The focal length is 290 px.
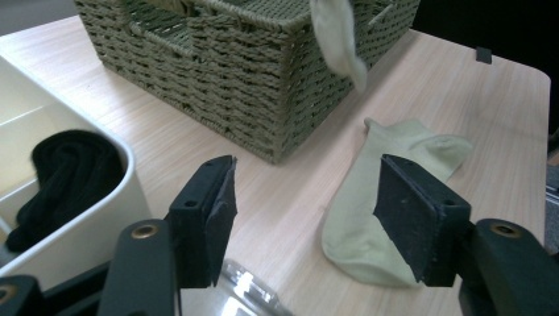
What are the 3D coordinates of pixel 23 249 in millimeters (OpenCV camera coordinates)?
(-108, 39, 120)

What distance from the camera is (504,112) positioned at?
1.057ft

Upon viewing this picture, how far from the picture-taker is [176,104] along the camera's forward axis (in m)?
0.28

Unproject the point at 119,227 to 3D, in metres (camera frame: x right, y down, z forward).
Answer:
(-0.079, 0.035, 0.140)

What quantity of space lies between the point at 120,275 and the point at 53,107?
0.18m

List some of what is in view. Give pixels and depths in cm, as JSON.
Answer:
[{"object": "wicker basket", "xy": [264, 84], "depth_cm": 19.6}, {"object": "rolled black sock", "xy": [62, 163], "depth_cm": 14.3}]

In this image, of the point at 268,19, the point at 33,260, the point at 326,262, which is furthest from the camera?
the point at 326,262

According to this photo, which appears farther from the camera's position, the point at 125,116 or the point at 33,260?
the point at 125,116

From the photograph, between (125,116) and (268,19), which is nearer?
(268,19)

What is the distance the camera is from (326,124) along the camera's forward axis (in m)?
0.28

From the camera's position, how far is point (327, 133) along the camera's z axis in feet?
0.91

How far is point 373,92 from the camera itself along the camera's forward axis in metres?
0.33

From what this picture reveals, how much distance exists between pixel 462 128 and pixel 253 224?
24.3 centimetres

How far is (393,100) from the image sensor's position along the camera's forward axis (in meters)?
0.32

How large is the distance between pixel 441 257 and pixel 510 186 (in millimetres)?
237

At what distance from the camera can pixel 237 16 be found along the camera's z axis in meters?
0.17

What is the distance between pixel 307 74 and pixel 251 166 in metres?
0.09

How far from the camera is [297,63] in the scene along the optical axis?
0.19 metres
